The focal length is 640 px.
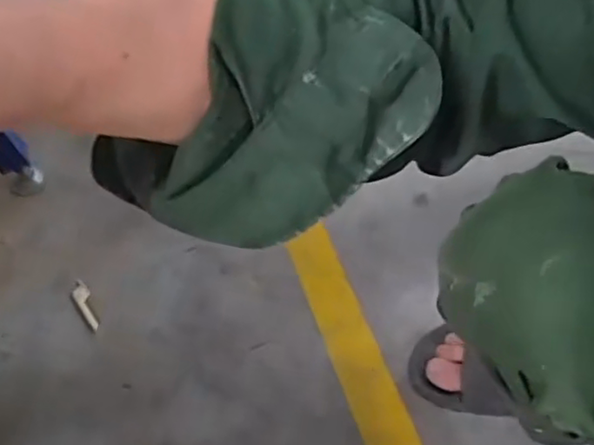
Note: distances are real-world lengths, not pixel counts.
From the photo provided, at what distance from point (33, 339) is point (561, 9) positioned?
0.74 m

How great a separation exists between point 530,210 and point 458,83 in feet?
0.24

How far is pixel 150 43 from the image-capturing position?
0.747 feet

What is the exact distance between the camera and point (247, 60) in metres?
0.25

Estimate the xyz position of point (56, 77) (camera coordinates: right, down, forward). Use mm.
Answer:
(-79, -47, 211)

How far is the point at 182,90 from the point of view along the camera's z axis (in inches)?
9.43

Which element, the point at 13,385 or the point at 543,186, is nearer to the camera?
the point at 543,186

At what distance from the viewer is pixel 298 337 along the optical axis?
29.81 inches

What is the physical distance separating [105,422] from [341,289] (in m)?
0.31

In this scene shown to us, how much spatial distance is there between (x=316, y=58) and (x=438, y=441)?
21.20 inches

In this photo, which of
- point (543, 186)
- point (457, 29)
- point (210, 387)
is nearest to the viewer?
point (457, 29)

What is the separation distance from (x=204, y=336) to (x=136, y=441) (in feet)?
0.45

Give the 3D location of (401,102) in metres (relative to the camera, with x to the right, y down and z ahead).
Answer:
(0.044, -0.050, 0.266)

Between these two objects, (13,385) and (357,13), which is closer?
(357,13)

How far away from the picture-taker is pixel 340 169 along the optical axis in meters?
0.28

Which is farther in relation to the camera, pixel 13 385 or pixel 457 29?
pixel 13 385

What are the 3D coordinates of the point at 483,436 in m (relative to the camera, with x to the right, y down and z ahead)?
(0.198, 0.228, 0.676)

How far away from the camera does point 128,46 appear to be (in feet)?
0.73

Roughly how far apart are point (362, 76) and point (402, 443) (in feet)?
1.73

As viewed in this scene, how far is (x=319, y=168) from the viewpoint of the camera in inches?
10.57

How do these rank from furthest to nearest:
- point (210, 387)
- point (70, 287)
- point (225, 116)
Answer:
point (70, 287) > point (210, 387) > point (225, 116)

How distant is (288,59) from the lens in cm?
25.4

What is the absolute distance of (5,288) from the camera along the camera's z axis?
84.0 cm
